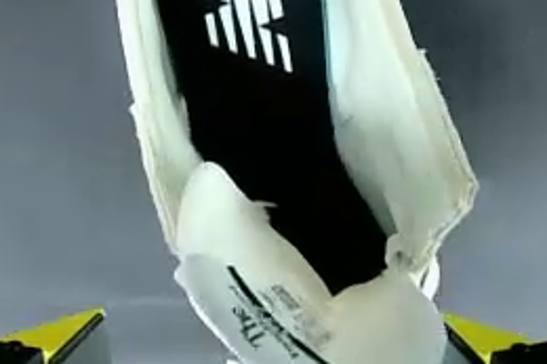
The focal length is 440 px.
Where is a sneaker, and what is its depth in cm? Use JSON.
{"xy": [310, 171], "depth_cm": 18.1}
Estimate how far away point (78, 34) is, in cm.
18.7
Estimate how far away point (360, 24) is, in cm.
12.0
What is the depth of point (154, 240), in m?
0.228
